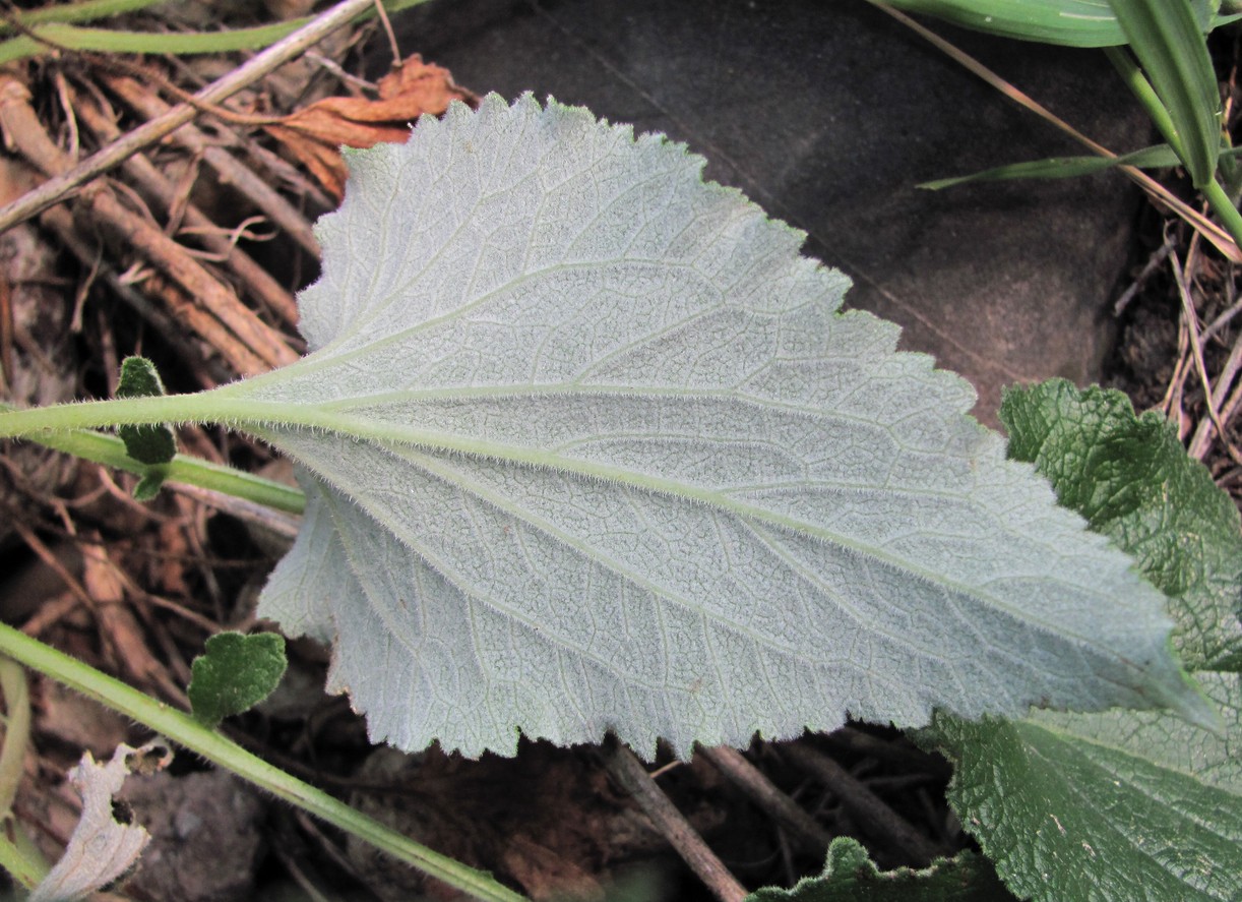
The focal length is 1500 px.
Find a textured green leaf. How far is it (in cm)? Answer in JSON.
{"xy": [647, 469], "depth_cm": 16.8}
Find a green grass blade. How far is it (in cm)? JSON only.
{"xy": [1063, 167], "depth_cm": 20.5}
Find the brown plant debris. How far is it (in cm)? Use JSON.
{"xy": [367, 118], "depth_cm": 22.2}
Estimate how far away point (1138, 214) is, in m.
0.218
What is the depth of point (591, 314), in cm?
16.9
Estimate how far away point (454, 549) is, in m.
0.178
